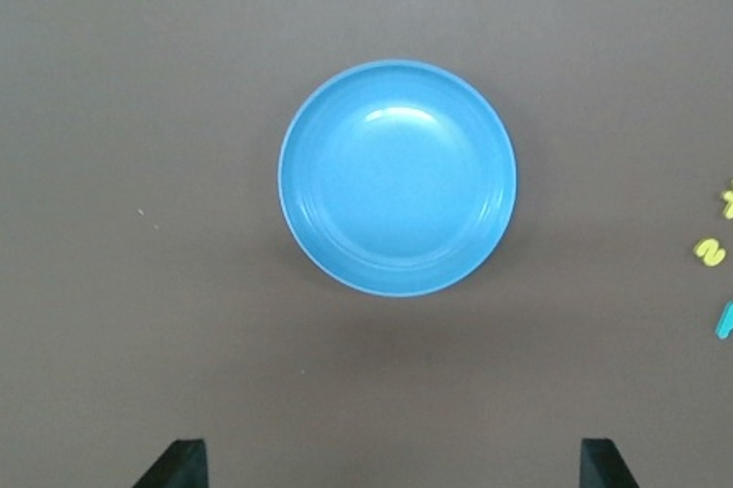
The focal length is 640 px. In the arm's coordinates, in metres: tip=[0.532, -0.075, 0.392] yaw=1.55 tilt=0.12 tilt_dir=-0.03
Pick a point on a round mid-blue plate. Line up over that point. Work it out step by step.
Round mid-blue plate: pixel (395, 162)
Spot straight below the gripper: (424, 195)
Error right in the picture ≈ -0.024 m
Error up in the picture ≈ 0.029 m
Picture right, in the arm's axes = (cos(yaw), sin(yaw)) = (cos(1.55), sin(1.55)) = (0.021, 1.000)
Picture up, in the arm's axes = (-sin(yaw), cos(yaw)) = (-1.000, 0.021)
Move = error right × picture right + error up × picture up = -0.024 × (0.021, 1.000) + 0.029 × (-1.000, 0.021) = (-0.030, -0.023) m
Target = tip + move = (0.532, -0.075) + (-0.030, -0.023) = (0.502, -0.098) m
Distance to move = √((-0.030)² + (-0.023)²) = 0.038 m
Lined up before moving (within 0.02 m)? 0.038 ≥ 0.02, so no
